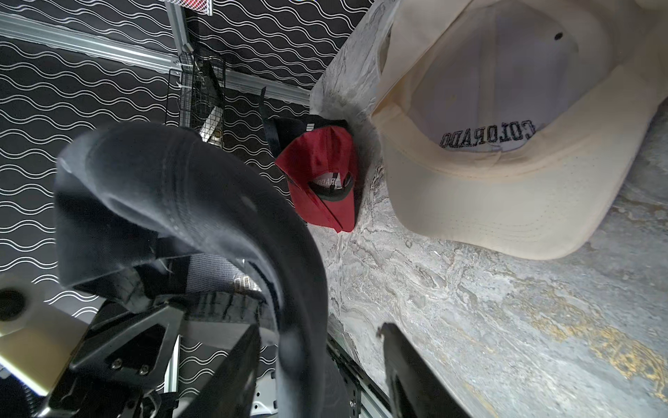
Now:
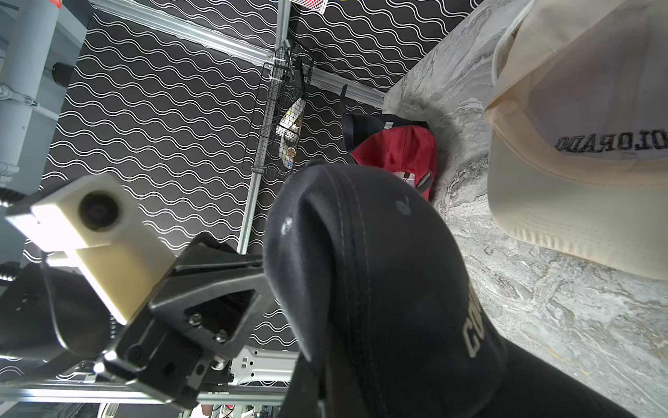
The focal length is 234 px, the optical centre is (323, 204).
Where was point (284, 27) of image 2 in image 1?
[181, 30]
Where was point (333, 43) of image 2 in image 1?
[244, 43]
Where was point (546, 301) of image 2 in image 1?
[456, 287]
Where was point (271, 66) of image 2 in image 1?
[179, 72]
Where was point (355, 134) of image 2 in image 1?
[281, 138]
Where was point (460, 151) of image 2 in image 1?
[376, 147]
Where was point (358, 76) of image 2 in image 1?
[279, 75]
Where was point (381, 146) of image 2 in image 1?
[305, 149]
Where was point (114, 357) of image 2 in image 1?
moved
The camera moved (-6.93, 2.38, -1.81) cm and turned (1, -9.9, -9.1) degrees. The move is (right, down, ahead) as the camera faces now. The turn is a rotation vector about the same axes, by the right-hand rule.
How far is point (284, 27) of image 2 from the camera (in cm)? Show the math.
Match in image 1: (181, 30)
Lens distortion: small, but non-square pixels can throw off triangulation
Depth by eye ≈ 63.9 cm
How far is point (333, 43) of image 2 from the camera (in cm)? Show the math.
Match in image 1: (244, 43)
Lens distortion: small, but non-square pixels can throw off triangulation
Depth by eye ≈ 70.6 cm
